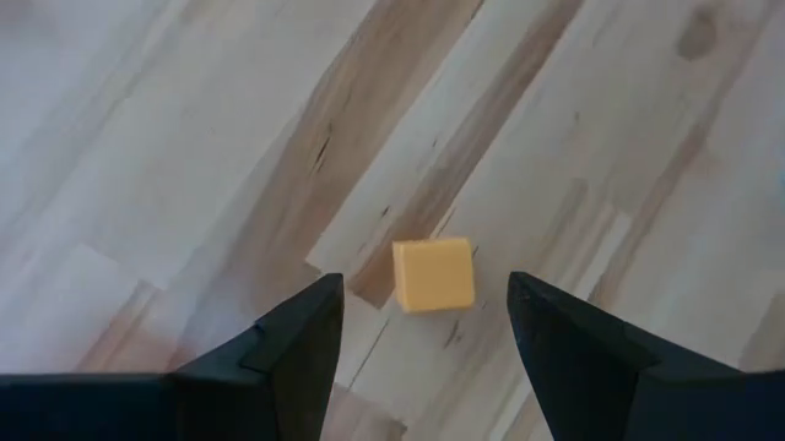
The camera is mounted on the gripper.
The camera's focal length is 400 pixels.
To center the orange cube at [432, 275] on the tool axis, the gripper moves 0.5 centimeters to the right and 2.2 centimeters down.
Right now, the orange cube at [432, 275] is 5.9 centimeters from the gripper tips.
